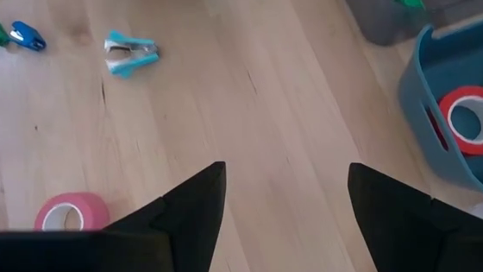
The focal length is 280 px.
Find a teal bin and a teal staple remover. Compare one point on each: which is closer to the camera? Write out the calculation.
Teal bin: pixel (459, 59), depth ≈ 27.9 cm
Teal staple remover: pixel (141, 48), depth ≈ 31.2 cm
Depths: 27.9 < 31.2
Answer: teal bin
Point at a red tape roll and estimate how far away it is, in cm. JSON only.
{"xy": [474, 98], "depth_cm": 25.0}
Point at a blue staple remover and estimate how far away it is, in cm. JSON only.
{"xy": [26, 37], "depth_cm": 32.6}
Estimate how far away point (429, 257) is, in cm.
6.3
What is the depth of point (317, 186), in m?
0.28
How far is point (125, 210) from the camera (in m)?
0.29
